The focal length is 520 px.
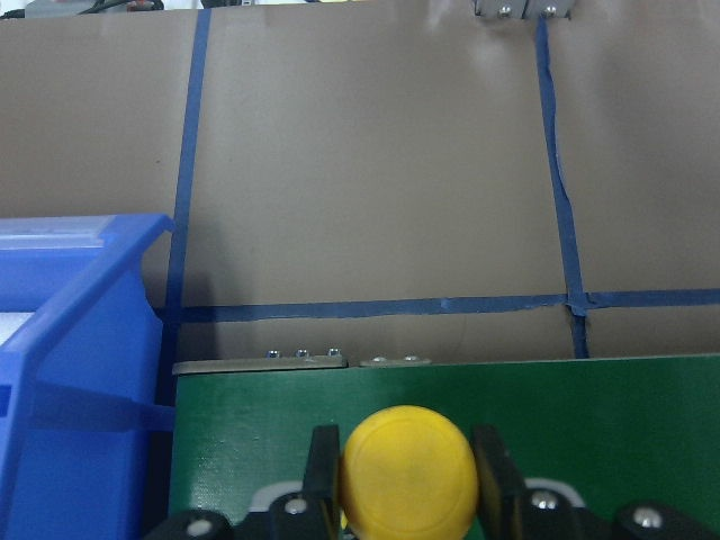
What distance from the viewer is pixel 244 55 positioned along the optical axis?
1.254ft

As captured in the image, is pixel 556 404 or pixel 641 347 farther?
pixel 641 347

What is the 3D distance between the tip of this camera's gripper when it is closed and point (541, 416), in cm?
9.2

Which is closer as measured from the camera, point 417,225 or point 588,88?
point 417,225

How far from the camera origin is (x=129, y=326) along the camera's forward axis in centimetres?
26.7

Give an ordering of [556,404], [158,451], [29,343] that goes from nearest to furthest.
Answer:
[29,343] < [556,404] < [158,451]

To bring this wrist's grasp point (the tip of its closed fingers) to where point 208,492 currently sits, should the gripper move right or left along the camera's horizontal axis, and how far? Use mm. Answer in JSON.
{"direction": "left", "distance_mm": 78}

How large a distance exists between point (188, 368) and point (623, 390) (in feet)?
0.635

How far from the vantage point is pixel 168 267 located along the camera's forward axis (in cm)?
33.2

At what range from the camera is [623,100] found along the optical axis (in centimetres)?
35.8

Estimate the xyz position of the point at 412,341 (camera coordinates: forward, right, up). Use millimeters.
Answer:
(311, 29, -41)

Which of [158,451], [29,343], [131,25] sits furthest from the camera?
[131,25]

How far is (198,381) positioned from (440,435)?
134 millimetres

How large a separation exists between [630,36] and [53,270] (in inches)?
15.96

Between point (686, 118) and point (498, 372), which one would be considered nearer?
point (498, 372)

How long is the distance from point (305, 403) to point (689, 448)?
16.2 centimetres

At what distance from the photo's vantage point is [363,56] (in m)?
0.378

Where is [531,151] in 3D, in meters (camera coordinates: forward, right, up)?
(0.348, 0.112, 0.081)

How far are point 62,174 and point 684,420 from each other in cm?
39.0

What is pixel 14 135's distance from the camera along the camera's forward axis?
368mm

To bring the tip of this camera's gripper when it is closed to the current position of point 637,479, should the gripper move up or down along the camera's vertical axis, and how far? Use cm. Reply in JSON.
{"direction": "down", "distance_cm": 2.8}

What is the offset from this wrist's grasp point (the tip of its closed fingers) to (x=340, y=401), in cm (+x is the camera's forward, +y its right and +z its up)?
(7.1, -2.2, 0.0)

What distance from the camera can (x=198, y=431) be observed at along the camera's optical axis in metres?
0.229

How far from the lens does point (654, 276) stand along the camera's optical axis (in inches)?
12.51

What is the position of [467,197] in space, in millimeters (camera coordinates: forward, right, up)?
(339, 68, 49)

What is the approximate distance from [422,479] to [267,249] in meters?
0.223

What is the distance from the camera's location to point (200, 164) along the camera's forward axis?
355 millimetres
